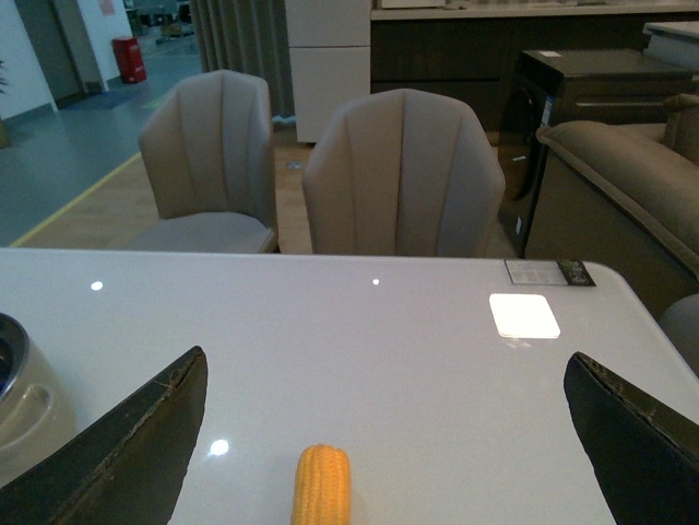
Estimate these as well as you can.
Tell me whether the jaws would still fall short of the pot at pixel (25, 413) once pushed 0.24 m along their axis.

No

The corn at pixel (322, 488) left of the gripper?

Yes

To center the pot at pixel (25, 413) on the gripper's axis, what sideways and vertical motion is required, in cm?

To line the gripper up with the pot at pixel (25, 413) in its own frame, it should move 29 cm to the left and 23 cm down.

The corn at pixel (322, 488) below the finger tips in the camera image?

Yes.

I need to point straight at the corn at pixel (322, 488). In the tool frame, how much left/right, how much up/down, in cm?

It's 3 cm to the left and 26 cm down.

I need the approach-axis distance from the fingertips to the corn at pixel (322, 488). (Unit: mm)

139 mm.

